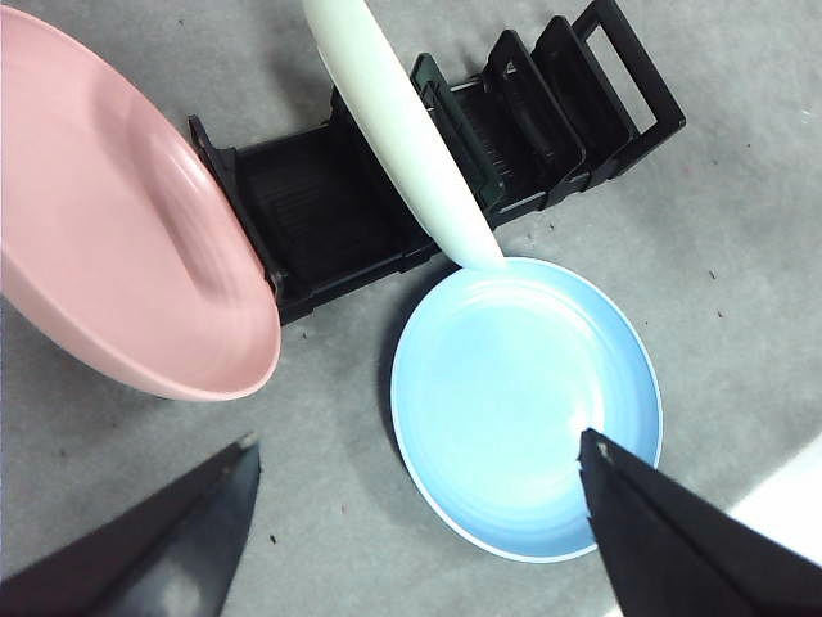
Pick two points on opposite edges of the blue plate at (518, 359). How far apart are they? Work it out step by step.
Actual span ≈ 19.8 cm
Edges: (440, 515), (604, 294)
Span in pixels = √((604 − 440)² + (515 − 294)²) = 275 px
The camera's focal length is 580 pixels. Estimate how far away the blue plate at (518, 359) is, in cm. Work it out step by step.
Depth = focal length × actual span / span in pixels = 580 × 19.8 / 275 = 41.8 cm
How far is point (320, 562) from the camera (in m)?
0.347
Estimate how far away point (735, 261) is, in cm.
51.7
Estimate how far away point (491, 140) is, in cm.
46.1
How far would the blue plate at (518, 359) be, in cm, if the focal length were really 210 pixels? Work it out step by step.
Depth = focal length × actual span / span in pixels = 210 × 19.8 / 275 = 15.1 cm
